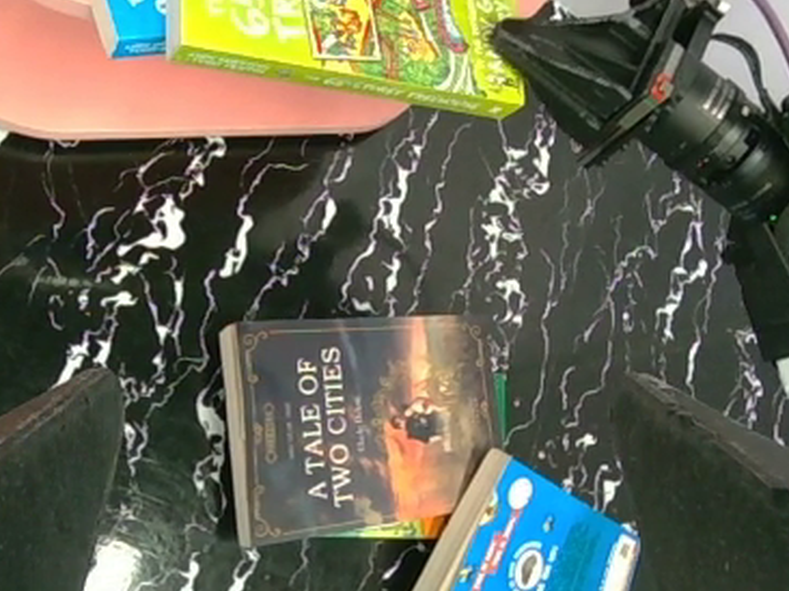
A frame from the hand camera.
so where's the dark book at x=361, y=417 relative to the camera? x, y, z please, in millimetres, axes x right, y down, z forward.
(-17, 93, 591)
